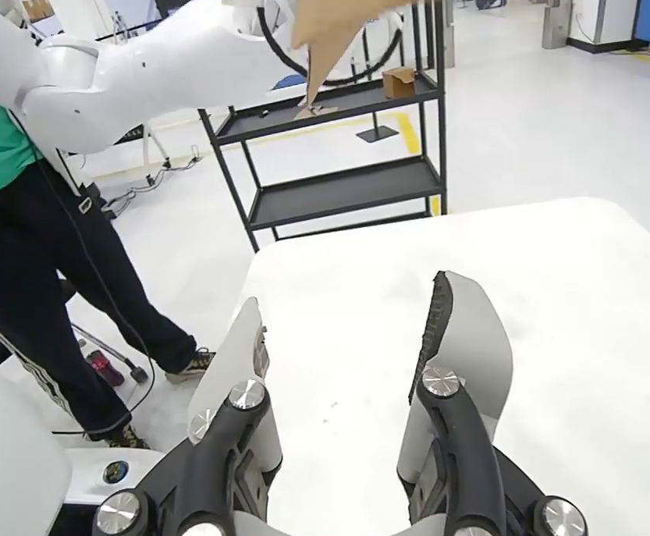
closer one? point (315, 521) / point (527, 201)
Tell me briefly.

Going with point (315, 521).

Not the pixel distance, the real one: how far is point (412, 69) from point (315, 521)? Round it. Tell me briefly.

Straight line: 146 centimetres.

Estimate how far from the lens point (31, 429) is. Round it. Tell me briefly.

It's 36 centimetres away.

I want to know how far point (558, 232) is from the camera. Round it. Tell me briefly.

Its depth is about 53 centimetres.

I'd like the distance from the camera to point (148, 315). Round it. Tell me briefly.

It's roughly 111 centimetres from the lens.

